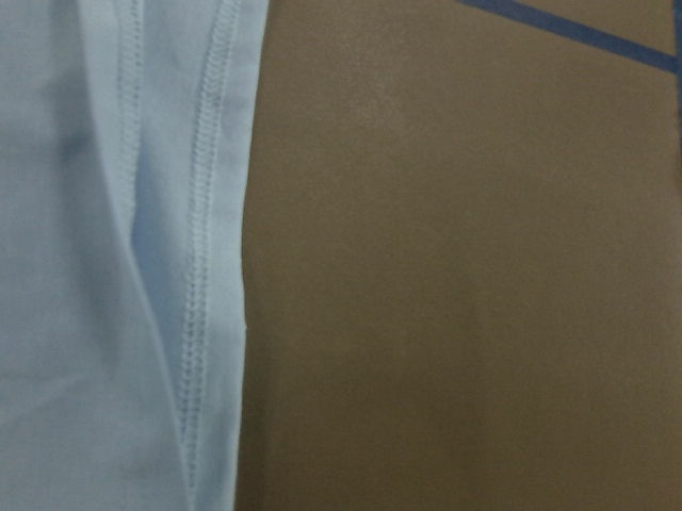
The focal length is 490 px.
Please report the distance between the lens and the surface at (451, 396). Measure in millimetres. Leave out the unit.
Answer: 175
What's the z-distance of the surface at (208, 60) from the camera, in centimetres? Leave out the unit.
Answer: 17.4
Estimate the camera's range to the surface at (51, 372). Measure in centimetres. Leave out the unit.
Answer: 14.1
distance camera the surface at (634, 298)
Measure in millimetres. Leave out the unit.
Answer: 206
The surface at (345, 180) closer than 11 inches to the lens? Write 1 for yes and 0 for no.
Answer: 1
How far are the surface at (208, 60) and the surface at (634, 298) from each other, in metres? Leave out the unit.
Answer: 0.193
